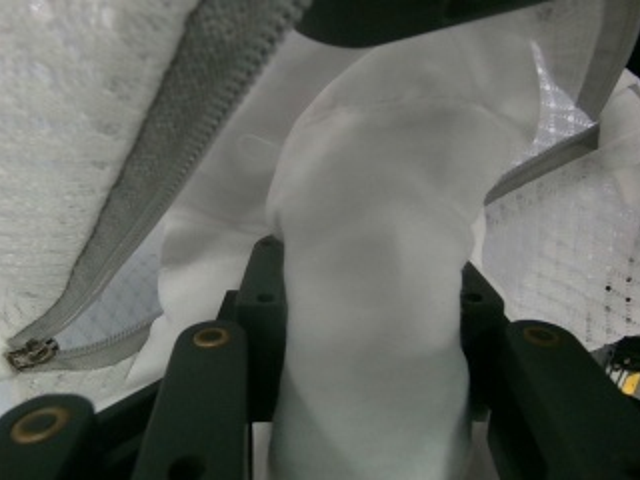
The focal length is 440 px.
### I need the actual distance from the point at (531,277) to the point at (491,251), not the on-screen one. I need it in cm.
1.9 cm

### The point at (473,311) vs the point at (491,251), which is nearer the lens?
the point at (473,311)

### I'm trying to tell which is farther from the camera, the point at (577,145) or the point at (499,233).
the point at (499,233)

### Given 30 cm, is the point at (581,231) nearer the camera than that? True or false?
true

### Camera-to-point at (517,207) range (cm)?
18.1 cm

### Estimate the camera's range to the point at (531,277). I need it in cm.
18.4 cm

